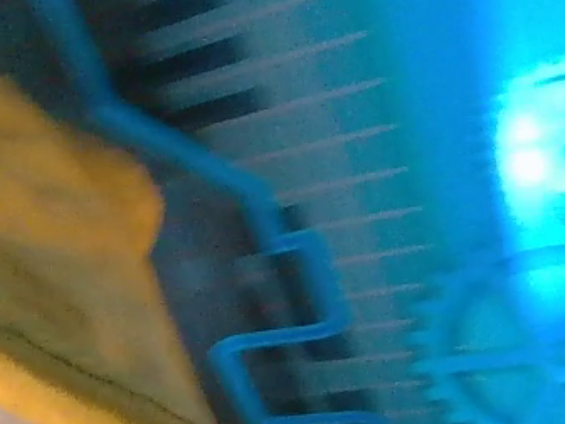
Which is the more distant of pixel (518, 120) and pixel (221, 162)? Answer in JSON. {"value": "pixel (221, 162)"}
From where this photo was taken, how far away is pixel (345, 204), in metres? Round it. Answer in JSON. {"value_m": 0.56}
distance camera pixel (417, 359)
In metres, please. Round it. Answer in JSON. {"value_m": 0.62}
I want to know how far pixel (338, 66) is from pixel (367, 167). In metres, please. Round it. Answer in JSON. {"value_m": 0.09}
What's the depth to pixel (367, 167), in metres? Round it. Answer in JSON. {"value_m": 0.54}
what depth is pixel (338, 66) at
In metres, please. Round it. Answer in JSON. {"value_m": 0.51}
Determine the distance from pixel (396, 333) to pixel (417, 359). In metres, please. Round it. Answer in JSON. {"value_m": 0.04}
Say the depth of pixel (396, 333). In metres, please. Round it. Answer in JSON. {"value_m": 0.61}
